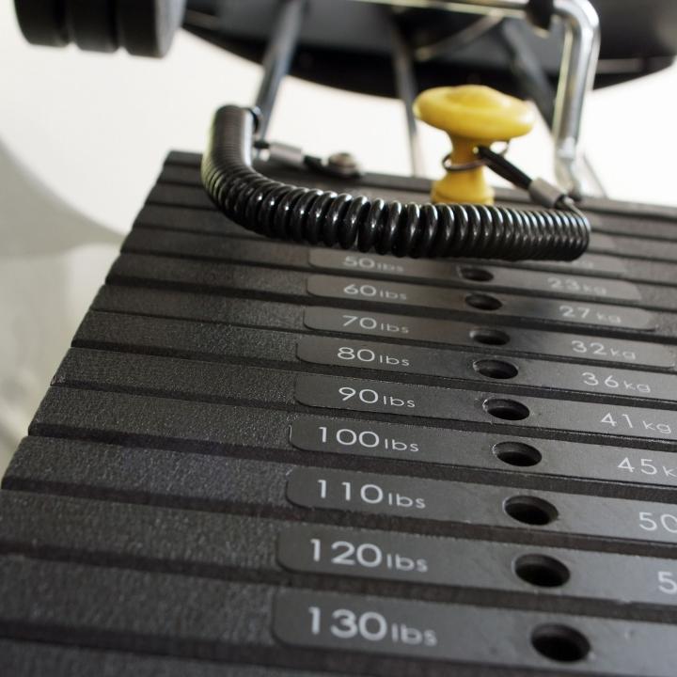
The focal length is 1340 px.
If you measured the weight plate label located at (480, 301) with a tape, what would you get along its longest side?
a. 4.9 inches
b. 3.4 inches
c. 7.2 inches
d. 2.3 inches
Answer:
a
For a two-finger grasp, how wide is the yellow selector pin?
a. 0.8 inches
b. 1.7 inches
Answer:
b
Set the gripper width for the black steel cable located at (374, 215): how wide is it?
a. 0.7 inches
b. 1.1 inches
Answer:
a
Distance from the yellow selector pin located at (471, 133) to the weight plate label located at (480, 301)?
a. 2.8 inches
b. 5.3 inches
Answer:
a
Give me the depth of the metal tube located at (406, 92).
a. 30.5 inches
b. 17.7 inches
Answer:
a
